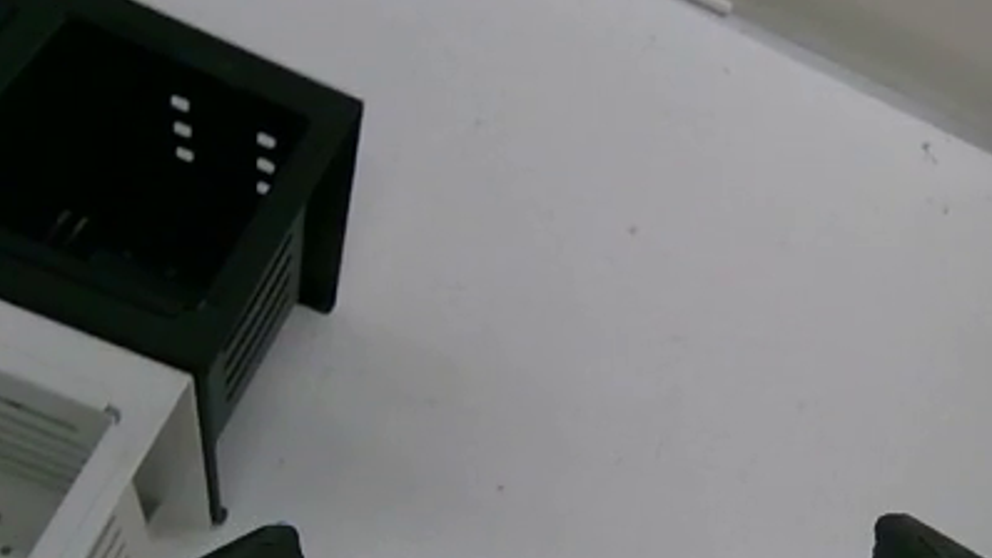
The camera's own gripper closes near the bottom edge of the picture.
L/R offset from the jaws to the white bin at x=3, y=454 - 18 centimeters to the left
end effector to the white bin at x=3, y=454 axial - 10 centimeters
